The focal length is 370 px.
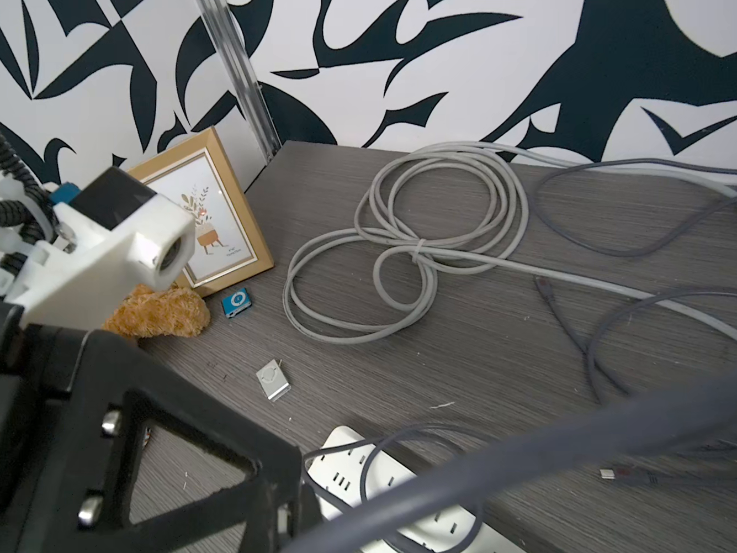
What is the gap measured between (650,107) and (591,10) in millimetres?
119

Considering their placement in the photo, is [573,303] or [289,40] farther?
[289,40]

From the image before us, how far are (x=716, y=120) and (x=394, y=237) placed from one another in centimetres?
32.9

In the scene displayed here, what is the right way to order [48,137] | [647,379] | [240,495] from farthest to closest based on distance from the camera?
[48,137], [647,379], [240,495]

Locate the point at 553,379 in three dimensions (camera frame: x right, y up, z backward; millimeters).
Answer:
(164, -90, -386)

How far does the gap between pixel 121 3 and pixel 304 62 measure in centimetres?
26.8

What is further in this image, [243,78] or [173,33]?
[243,78]

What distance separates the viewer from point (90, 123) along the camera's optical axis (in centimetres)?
44.6

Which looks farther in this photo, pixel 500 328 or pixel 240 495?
pixel 500 328

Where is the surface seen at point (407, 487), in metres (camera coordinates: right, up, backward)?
(0.005, -0.027, -0.053)

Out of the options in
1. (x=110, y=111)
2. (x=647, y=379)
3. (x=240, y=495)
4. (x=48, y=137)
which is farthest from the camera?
(x=110, y=111)

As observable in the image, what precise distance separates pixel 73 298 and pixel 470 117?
546 millimetres

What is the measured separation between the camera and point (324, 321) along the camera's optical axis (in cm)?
45.8

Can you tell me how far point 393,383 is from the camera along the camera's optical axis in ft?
1.33

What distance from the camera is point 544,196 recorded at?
51.4 cm

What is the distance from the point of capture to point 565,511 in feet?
1.07

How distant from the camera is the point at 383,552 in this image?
297 millimetres

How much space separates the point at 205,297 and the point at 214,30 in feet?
1.34

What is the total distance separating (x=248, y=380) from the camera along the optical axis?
1.427ft

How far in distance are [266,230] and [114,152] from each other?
247 mm

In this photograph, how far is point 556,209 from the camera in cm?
49.8

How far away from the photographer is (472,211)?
517mm

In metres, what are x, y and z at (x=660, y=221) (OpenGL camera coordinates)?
(0.294, 0.052, -0.465)
